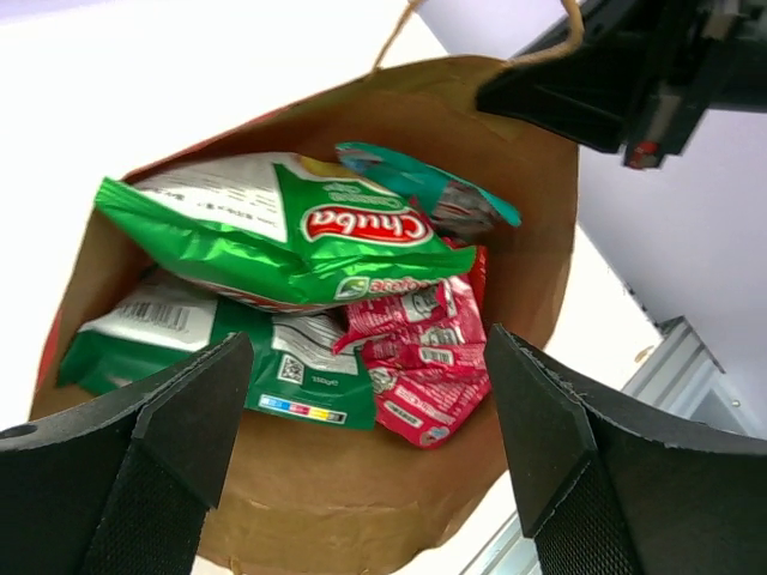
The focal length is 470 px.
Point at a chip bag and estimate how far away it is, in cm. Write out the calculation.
Position in the image: (281, 232)
Edge pixels: (126, 232), (434, 232)
Size in pixels = 434 - 126 = 308 px
Physical size ≈ 15.2 cm
Distance = focal length × physical size / size in pixels = 470 × 15.2 / 308 = 23.2 cm
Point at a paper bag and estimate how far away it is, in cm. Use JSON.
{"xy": [387, 494], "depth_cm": 29.3}
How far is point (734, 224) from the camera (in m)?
0.581
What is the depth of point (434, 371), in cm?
30.2
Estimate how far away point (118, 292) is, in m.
0.255
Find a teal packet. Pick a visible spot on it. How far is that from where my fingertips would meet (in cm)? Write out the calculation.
Where the fingertips would meet: pixel (365, 368), depth ≈ 14.8 cm
Teal packet: pixel (464, 210), depth ≈ 30.7 cm
Ahead = object depth - fingertip depth = 30.7 - 14.8 = 15.9 cm
Right of the fingertips ≈ 5.6 cm
Down from the fingertips ≈ -7.8 cm
Straight-line distance = √(ahead² + right² + down²) = √(15.9² + 5.6² + (-7.8)²) = 18.6 cm
